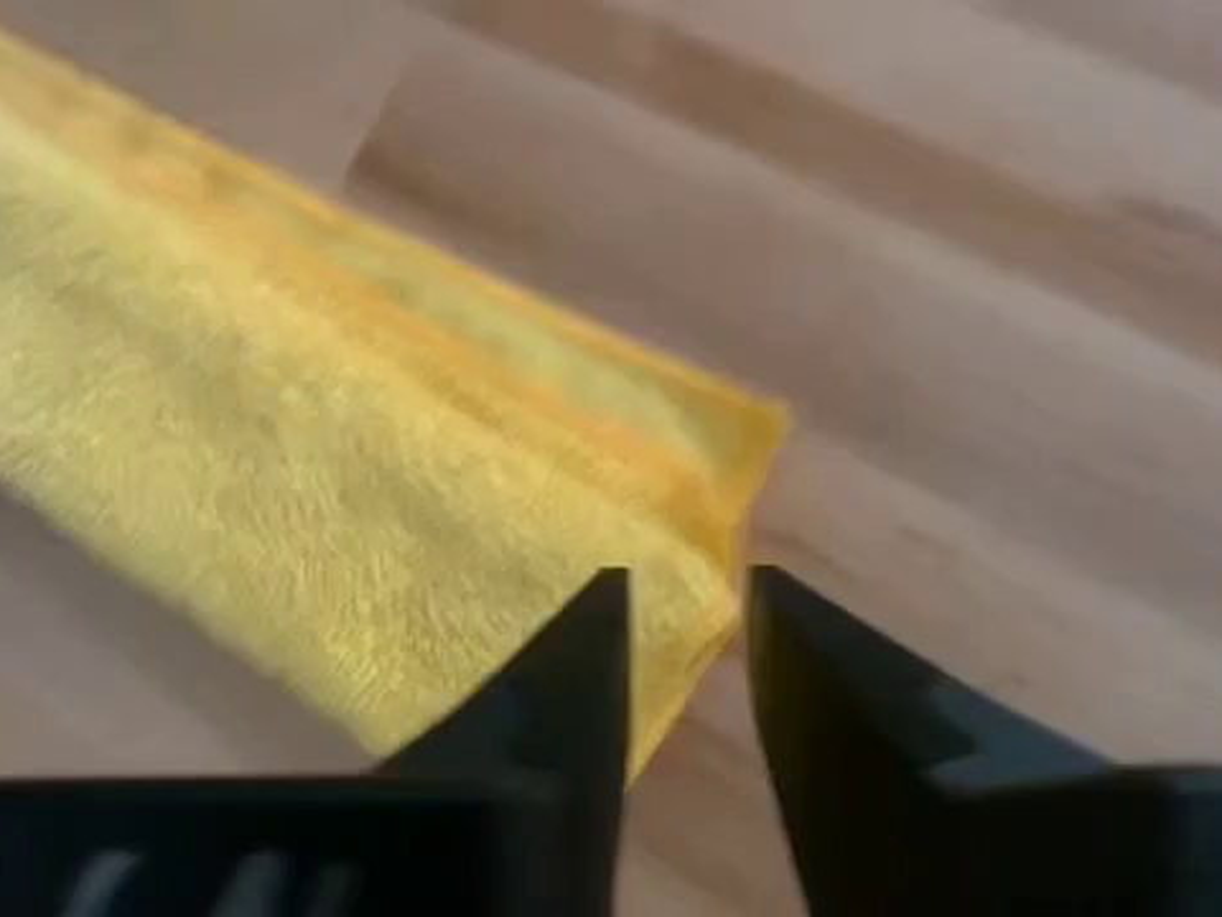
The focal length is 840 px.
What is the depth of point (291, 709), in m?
0.178
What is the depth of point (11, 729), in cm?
19.1
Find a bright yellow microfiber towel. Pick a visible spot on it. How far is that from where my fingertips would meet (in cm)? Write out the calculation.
Where the fingertips would meet: pixel (700, 605), depth: about 10.9 cm
Bright yellow microfiber towel: pixel (344, 444), depth: about 16.1 cm
Ahead = object depth - fingertip depth = 16.1 - 10.9 = 5.2 cm
Right of the fingertips: about -6.4 cm
Down from the fingertips: about -2.2 cm
Straight-line distance = sqrt(ahead^2 + right^2 + down^2) = sqrt(5.2^2 + (-6.4)^2 + (-2.2)^2) = 8.5 cm
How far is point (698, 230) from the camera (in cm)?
16.9
